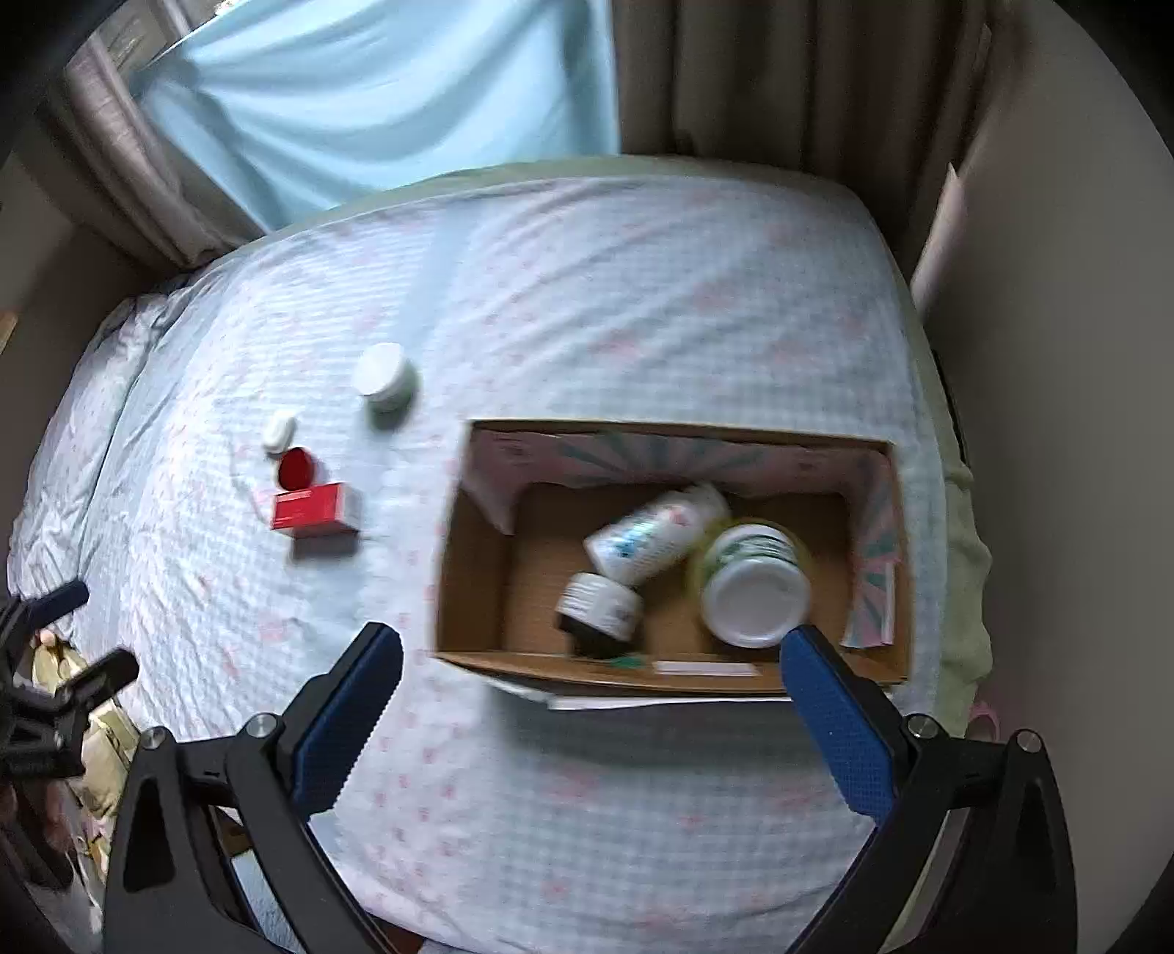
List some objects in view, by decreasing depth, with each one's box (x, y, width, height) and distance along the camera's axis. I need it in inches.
- white round container: [353, 342, 64, 70]; 17.0 in
- red bottle cap: [277, 447, 39, 44]; 16.5 in
- open cardboard box: [435, 420, 477, 288]; 15.5 in
- red small box: [271, 483, 89, 54]; 15.4 in
- white round container: [584, 484, 145, 102]; 12.8 in
- white round container: [556, 573, 86, 84]; 12.1 in
- white round container: [699, 523, 112, 125]; 10.5 in

